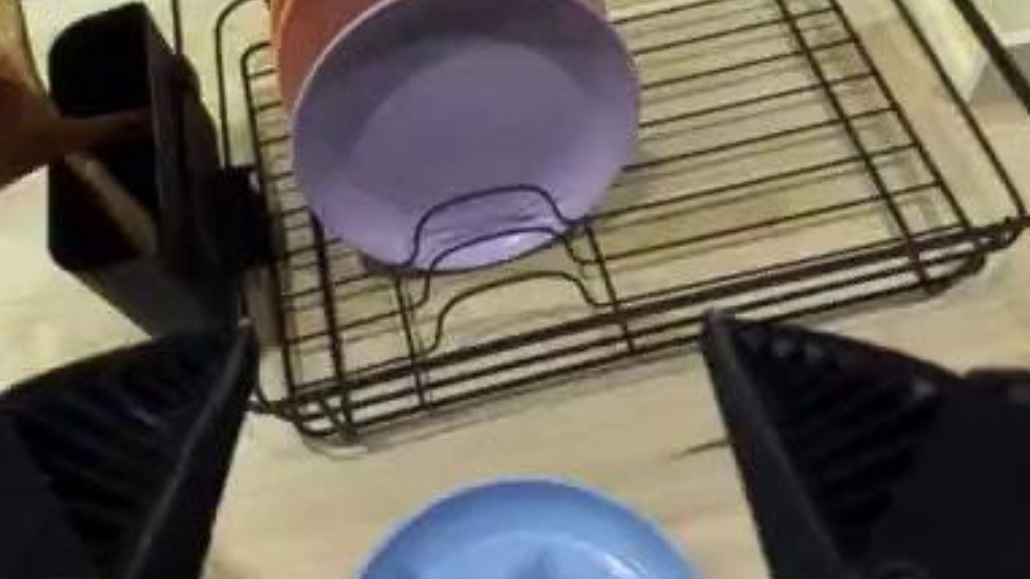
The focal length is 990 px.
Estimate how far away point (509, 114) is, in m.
0.509
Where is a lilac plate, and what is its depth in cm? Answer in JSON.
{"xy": [469, 98], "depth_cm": 49.9}
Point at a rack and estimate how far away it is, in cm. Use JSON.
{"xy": [817, 193], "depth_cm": 56.0}
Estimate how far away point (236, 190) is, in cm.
55.1
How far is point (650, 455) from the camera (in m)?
0.493
